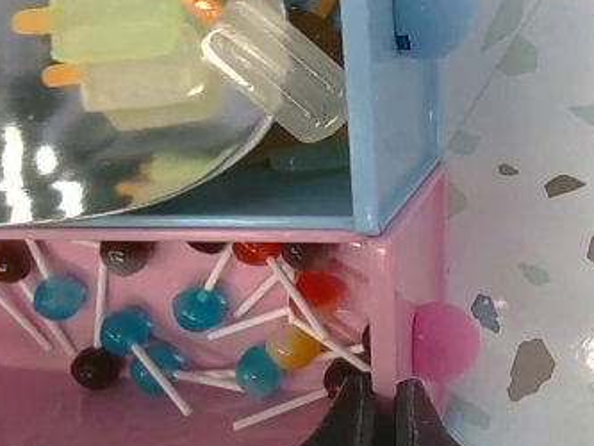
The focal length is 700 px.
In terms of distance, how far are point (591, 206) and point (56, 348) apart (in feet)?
0.572

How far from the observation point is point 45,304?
227mm

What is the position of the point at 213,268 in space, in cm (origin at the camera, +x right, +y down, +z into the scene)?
(-2.4, 1.4, 21.2)

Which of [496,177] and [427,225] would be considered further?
[496,177]

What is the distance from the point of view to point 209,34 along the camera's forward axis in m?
0.122

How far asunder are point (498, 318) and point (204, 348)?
9.0cm

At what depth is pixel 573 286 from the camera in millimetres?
184

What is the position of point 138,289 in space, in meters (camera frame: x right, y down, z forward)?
(-0.048, 0.021, 0.223)

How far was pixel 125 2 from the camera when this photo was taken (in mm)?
124

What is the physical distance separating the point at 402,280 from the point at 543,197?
0.232 ft

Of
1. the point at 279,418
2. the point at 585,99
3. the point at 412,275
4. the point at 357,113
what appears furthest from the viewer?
the point at 279,418

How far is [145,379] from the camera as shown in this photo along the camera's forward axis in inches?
8.69

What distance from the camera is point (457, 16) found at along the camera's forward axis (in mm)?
142

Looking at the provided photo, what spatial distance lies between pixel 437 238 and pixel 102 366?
0.380 feet

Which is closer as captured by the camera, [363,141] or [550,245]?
[363,141]

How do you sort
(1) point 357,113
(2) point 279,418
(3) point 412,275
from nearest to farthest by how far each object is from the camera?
(1) point 357,113, (3) point 412,275, (2) point 279,418

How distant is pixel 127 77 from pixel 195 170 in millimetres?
19

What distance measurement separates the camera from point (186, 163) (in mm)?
129

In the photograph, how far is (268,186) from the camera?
0.151 meters

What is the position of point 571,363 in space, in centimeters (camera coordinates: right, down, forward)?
(7.8, 3.9, 18.9)

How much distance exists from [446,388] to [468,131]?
73 mm

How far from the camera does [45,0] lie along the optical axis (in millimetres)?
129

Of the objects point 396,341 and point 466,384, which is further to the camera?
point 466,384
